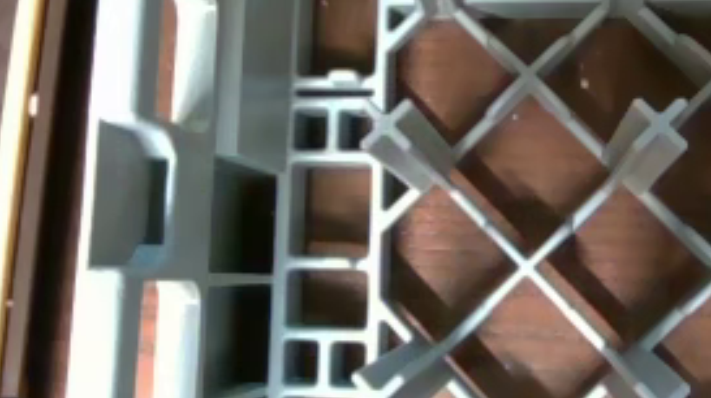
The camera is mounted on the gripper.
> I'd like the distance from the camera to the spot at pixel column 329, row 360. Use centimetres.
24.2 cm.
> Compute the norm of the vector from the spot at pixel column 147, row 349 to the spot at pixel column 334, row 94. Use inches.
3.5 in.
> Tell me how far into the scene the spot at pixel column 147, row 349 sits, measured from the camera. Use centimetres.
21.1 cm.
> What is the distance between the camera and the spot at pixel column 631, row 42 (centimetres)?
24.7 cm.
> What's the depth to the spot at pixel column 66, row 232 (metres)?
0.281 m.
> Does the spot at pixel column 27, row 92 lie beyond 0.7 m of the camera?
No.
